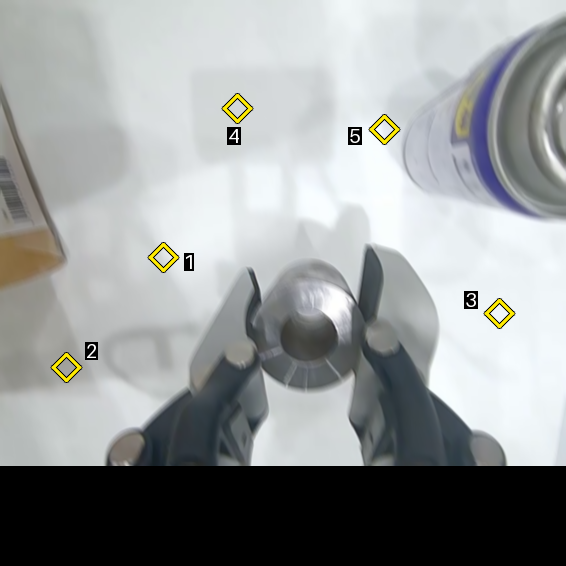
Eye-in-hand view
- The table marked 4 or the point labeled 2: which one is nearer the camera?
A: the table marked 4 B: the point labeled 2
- A
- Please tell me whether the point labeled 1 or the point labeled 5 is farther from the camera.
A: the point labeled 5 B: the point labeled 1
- B
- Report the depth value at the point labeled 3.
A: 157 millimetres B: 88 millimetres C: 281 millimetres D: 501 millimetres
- A
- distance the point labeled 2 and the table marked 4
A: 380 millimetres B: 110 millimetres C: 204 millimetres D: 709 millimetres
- C
